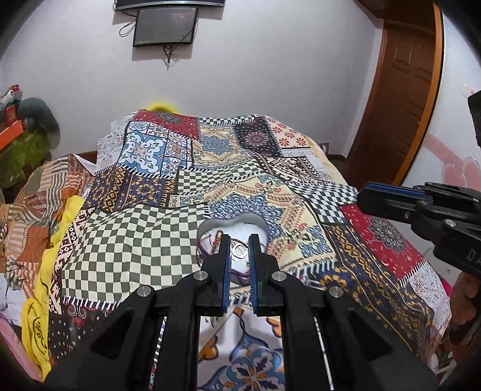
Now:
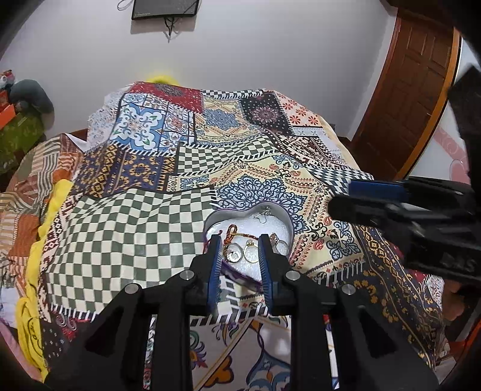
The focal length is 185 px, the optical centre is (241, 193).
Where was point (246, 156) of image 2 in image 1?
[236, 178]
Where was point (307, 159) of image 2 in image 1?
[290, 178]
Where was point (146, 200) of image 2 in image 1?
[151, 214]
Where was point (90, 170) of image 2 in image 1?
[101, 189]
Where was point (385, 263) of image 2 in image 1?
[358, 262]
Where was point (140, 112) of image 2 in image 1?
[144, 139]
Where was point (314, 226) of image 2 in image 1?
[290, 232]
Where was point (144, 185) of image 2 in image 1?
[149, 201]
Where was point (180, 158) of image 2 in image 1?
[180, 180]
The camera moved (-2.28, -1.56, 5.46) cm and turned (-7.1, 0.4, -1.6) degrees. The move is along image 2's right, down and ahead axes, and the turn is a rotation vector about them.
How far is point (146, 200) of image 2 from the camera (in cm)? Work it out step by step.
Match in image 1: (151, 214)
Lens distortion: too large to triangulate
Estimated depth ~ 24.0 cm
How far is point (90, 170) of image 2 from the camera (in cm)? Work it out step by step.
Match in image 1: (101, 189)
Lens distortion: too large to triangulate
Estimated depth ~ 28.3 cm
